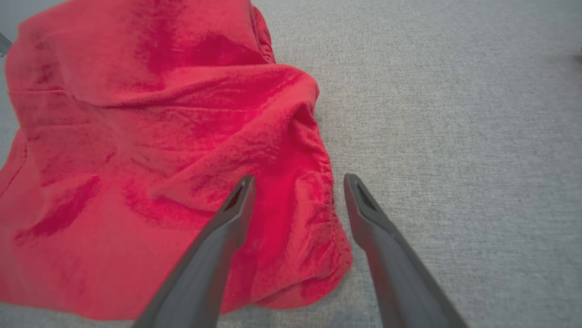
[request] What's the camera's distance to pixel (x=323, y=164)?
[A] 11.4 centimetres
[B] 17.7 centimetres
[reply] [A]
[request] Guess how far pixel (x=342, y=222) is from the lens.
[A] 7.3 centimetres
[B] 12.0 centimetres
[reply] [B]
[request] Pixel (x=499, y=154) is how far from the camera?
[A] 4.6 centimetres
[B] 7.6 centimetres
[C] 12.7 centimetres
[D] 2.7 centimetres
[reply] [C]
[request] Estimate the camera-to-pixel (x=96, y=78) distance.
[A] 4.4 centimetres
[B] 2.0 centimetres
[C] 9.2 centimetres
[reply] [C]
